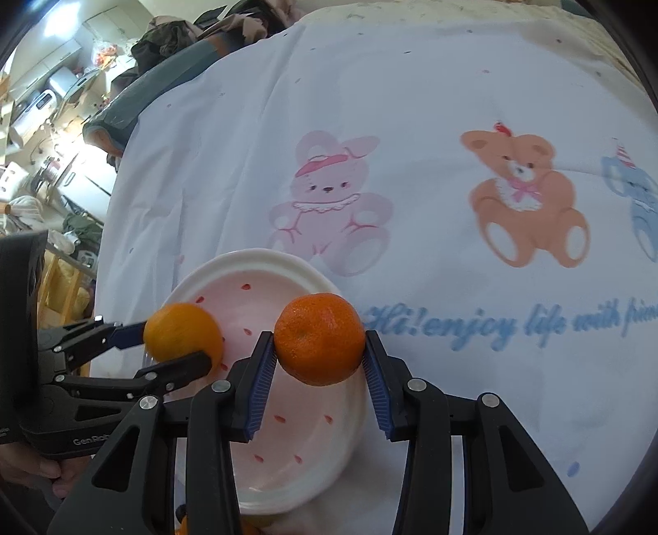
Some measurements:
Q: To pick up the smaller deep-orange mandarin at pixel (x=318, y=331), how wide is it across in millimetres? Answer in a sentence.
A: That'd be about 40 mm.
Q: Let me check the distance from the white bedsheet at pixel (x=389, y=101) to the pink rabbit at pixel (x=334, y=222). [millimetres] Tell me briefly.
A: ~162 mm
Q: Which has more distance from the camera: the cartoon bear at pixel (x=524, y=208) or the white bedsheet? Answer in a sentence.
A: It would be the white bedsheet.
